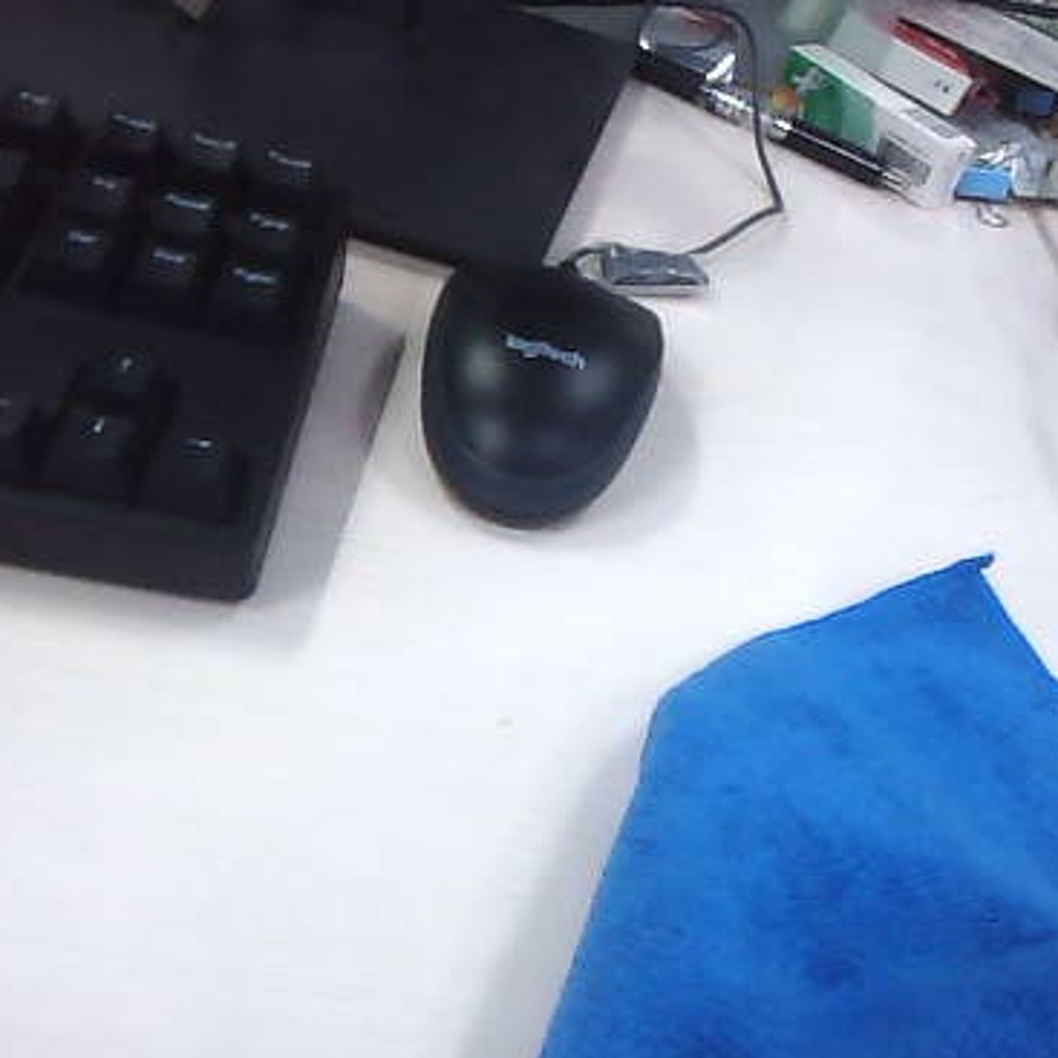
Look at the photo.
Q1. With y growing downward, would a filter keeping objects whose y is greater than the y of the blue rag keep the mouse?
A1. no

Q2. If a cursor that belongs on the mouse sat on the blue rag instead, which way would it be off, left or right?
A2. right

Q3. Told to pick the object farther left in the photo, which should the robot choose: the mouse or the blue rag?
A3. the mouse

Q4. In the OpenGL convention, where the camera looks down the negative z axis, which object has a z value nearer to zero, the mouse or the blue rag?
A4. the blue rag

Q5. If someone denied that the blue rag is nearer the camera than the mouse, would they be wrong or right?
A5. wrong

